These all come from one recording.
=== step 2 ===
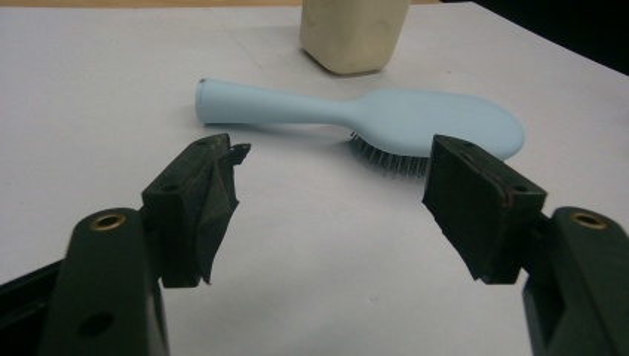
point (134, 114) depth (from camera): 22.7cm
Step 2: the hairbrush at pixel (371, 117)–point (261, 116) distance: 7.5cm
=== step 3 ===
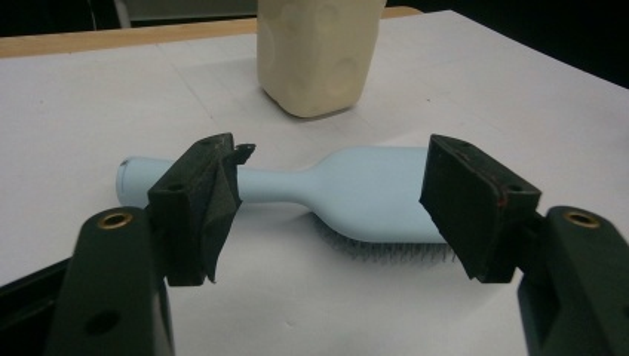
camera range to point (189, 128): 25.4cm
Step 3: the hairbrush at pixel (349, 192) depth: 17.7cm
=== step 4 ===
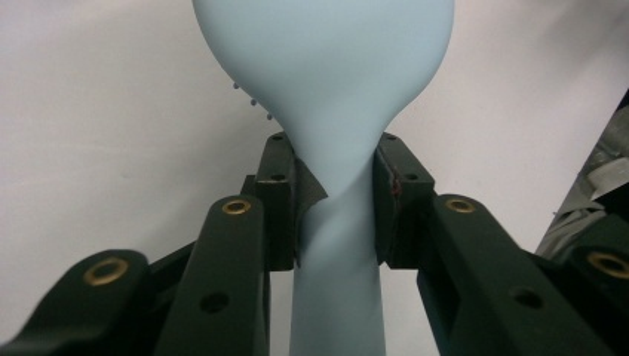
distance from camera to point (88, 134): 14.3cm
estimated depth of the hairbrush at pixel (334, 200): 8.4cm
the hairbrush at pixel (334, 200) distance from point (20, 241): 12.7cm
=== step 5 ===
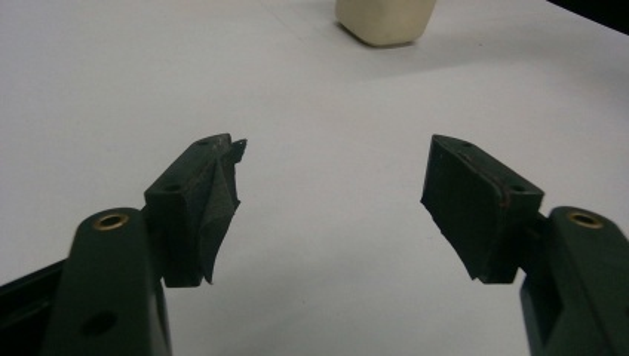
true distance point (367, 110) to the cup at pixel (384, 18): 11.3cm
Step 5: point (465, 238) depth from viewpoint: 8.9cm
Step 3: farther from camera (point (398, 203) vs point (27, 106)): Point (27, 106)
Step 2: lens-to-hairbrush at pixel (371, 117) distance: 21.4cm
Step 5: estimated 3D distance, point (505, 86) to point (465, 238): 28.8cm
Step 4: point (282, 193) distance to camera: 7.4cm
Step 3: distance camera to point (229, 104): 28.5cm
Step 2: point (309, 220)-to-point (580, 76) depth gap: 25.9cm
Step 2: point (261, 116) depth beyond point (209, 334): 8.8cm
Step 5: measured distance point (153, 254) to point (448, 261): 14.3cm
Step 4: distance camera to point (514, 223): 17.7cm
